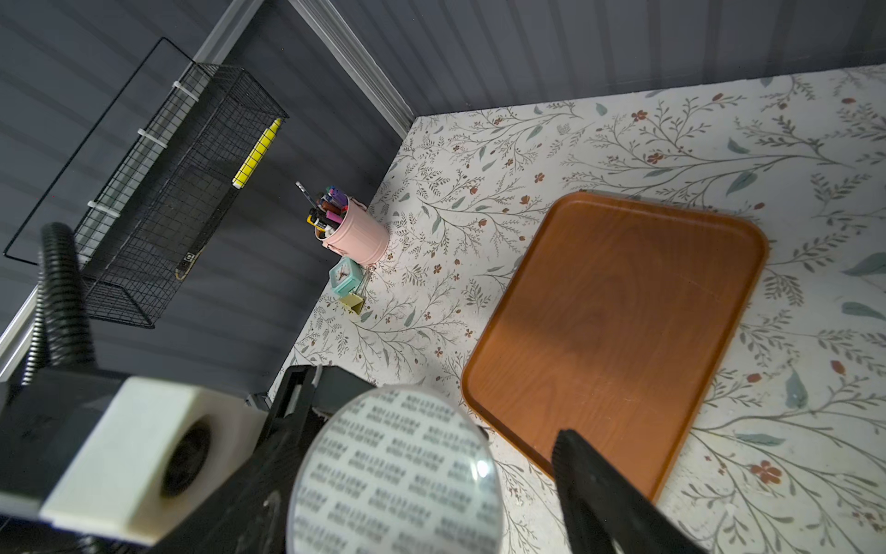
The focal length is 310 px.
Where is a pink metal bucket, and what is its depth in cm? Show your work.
Position in the image: (358, 241)
Endpoints: (341, 224), (384, 252)
Span in the image = sqrt((384 - 341)^2 + (252 - 224)^2) = 51 px
Actual span ≈ 10.4 cm
Depth = focal length * actual span / span in the image = 310 * 10.4 / 51 = 63.2 cm
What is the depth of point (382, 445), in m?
0.082
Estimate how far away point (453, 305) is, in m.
0.484
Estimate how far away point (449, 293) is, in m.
0.499
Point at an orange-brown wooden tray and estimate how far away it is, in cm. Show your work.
Position in the image: (601, 347)
Endpoints: (544, 471), (667, 206)
Span in the image = sqrt((667 - 544)^2 + (471 - 206)^2) = 292 px
Actual span ≈ 30.5 cm
Depth = focal length * actual span / span in the image = 310 * 30.5 / 292 = 32.4 cm
